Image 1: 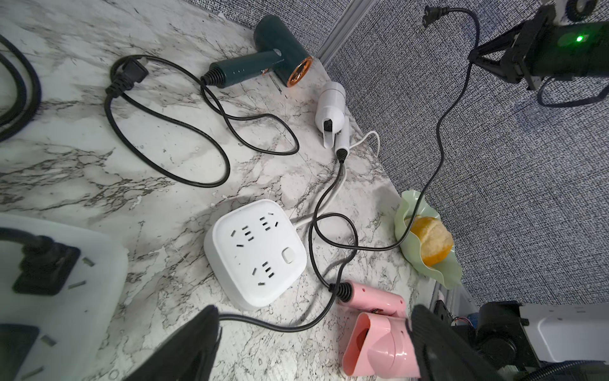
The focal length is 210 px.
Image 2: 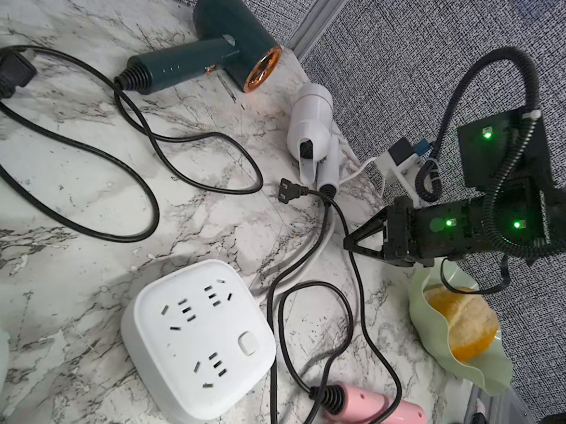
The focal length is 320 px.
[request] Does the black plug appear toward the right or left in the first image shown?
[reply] Left.
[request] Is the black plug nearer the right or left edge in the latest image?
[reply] Left.
